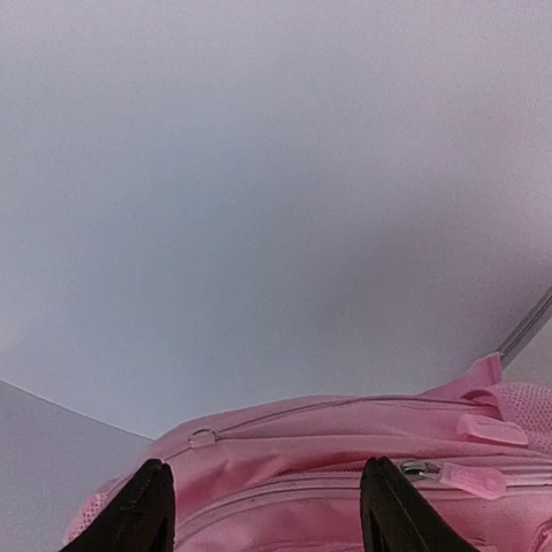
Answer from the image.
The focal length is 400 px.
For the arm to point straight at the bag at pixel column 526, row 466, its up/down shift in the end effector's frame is 5.2cm down.
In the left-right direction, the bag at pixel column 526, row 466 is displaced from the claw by 11.4cm right.
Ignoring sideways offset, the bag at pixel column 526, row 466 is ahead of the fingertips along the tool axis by 2.6cm.
